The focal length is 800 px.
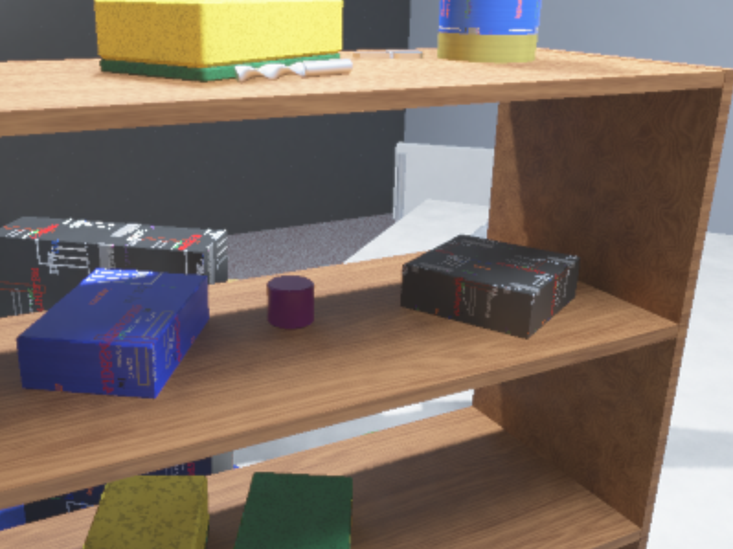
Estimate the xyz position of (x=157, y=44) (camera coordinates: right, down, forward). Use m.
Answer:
(-0.093, -0.102, 0.350)

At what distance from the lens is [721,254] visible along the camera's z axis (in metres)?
1.588

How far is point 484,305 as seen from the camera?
0.459 meters

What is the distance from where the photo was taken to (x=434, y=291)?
47.4 cm

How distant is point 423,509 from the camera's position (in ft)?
1.761

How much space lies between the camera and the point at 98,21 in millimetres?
366

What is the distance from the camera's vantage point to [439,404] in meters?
0.986

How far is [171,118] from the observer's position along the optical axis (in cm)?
28.9

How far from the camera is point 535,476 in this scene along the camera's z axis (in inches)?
22.82

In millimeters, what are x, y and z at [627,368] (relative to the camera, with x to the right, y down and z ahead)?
(165, 59, 519)
